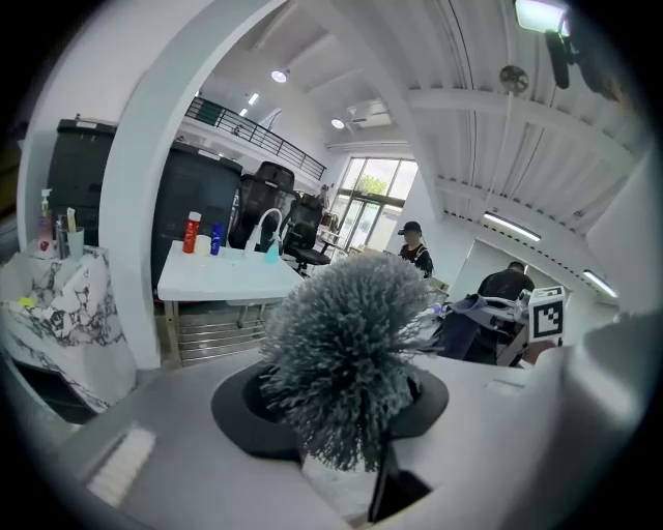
Next, the distance between the surface at (212, 139) and the surface at (299, 175).
Estimated: 3.53 metres.

Which is the far one, the surface at (243, 210) or the surface at (392, 210)?
The surface at (392, 210).

So how far is the surface at (299, 255) from the surface at (226, 337)?
Roughly 1.10 metres in a straight line.

